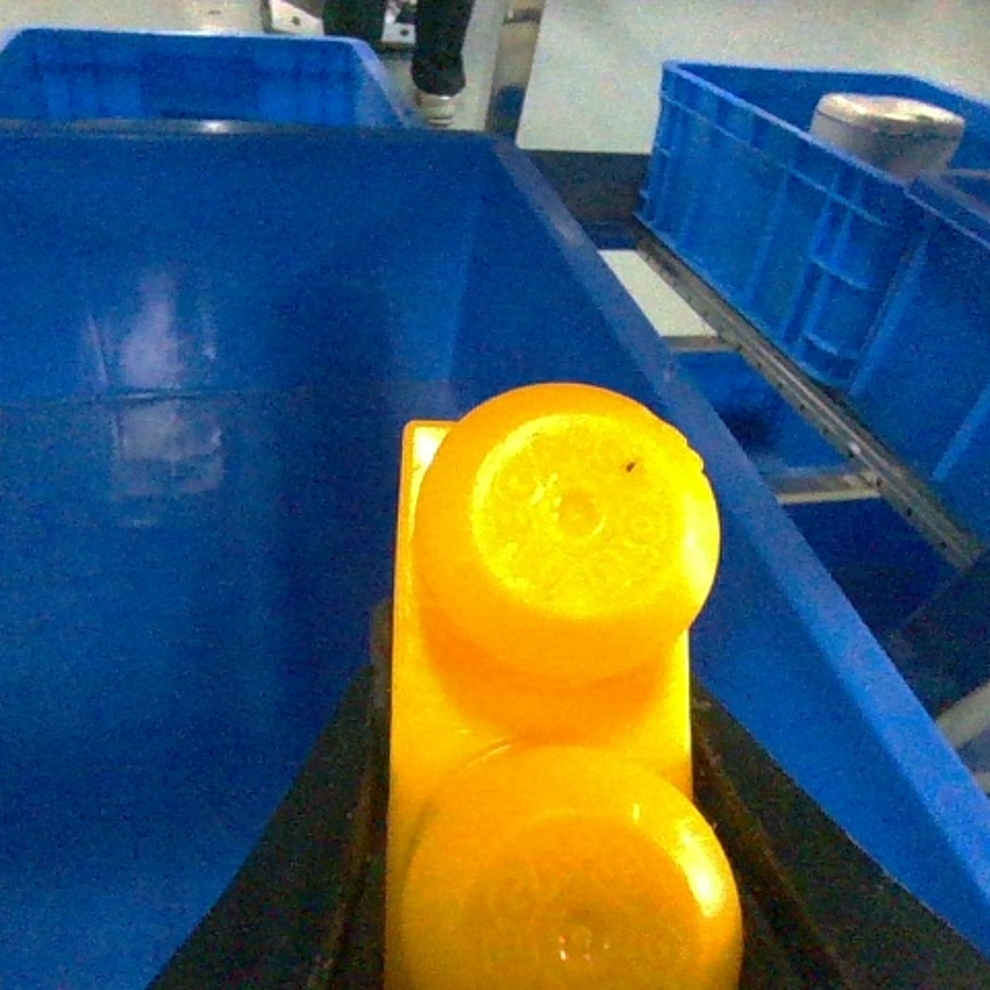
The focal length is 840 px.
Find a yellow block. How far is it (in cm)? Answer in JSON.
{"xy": [555, 861], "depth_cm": 6.4}
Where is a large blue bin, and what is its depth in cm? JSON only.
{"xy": [976, 345], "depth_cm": 52.2}
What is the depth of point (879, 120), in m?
0.798
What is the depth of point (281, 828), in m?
0.070
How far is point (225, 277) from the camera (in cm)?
50.5
